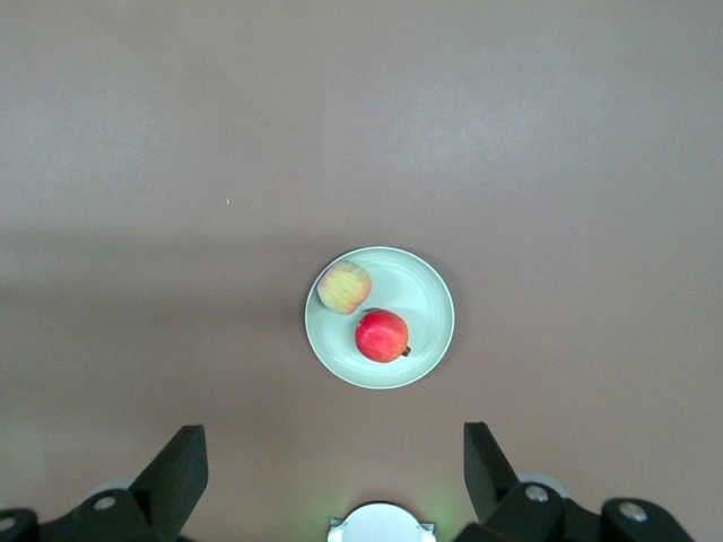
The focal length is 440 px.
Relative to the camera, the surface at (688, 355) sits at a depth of 67 cm.
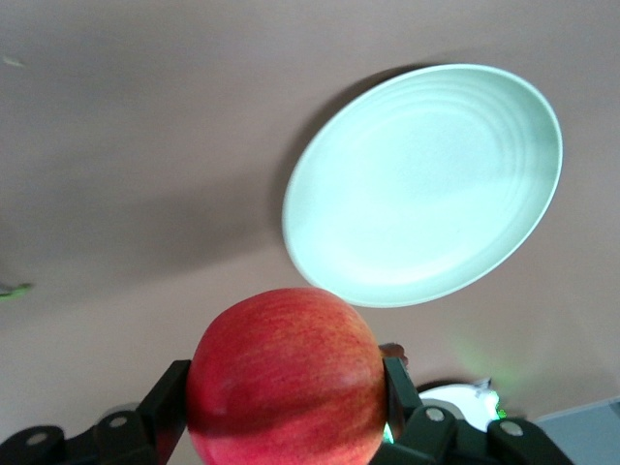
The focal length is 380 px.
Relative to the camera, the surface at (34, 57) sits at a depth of 22 cm.
